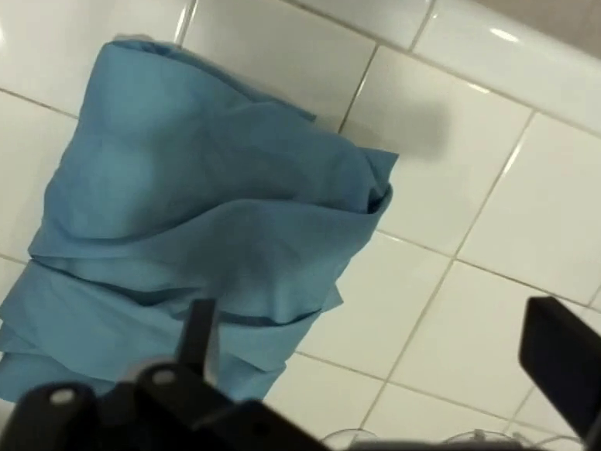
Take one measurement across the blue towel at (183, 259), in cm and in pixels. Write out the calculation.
Real span ≈ 18.2 cm
Endpoints: (43, 204), (321, 313)
Span in pixels = √((321 - 43)² + (313 - 204)²) = 299 px
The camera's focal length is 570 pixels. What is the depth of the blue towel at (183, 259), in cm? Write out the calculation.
Depth = focal length × real span / span in pixels = 570 × 18.2 / 299 = 34.7 cm
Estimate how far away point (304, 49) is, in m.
0.350
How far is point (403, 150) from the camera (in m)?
0.377
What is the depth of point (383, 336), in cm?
43.4
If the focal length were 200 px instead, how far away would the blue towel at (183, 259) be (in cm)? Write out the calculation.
Depth = focal length × real span / span in pixels = 200 × 18.2 / 299 = 12.2 cm
